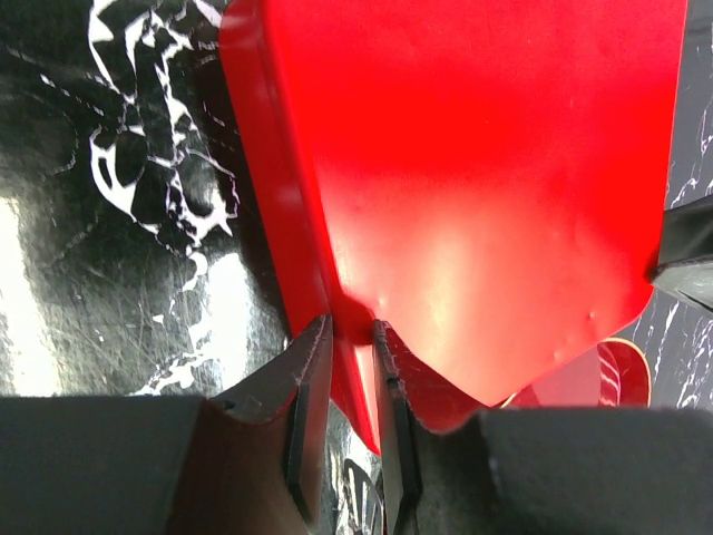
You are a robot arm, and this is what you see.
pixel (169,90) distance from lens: 158 mm
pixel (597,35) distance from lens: 165 mm
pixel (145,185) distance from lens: 163 mm
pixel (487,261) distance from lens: 170 mm
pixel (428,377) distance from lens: 92 mm
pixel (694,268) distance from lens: 211 mm
